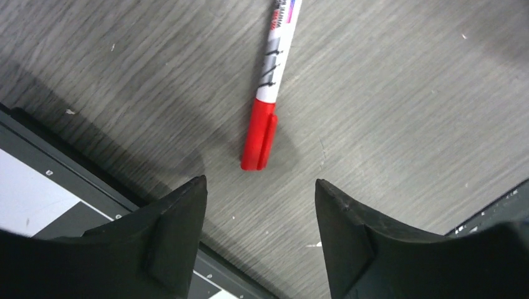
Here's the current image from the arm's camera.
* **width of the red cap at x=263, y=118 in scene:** 1.4 cm.
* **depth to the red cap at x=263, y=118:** 13.4 cm.
